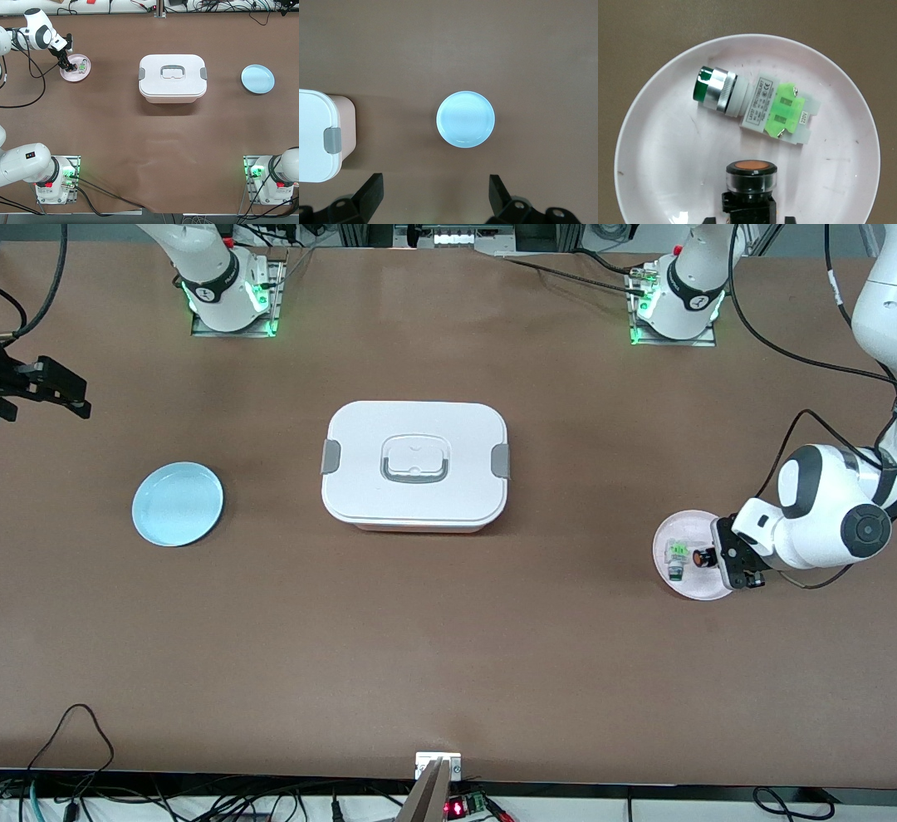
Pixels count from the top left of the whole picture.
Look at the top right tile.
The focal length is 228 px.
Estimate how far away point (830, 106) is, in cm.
17.8
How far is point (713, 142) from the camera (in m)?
0.17
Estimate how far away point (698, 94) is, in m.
0.14
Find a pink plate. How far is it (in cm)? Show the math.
Location: (645, 146)
Opposite edges: (614, 157), (880, 157)
Size in pixels = 880 − 614 = 266 px
Real size ≈ 18.5 cm
Depth = focal length × real size ÷ size in pixels = 228 × 18.5 ÷ 266 = 15.9 cm
